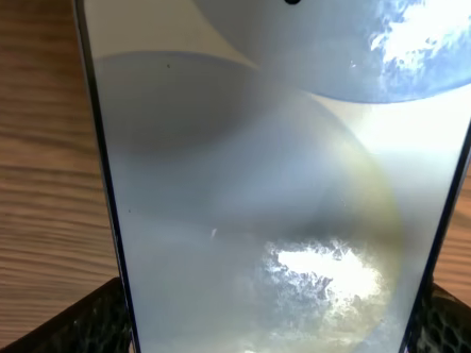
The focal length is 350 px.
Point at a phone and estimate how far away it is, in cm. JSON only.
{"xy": [290, 96], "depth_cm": 6.5}
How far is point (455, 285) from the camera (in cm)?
17.9
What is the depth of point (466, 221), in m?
0.159
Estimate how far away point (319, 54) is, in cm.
6.2
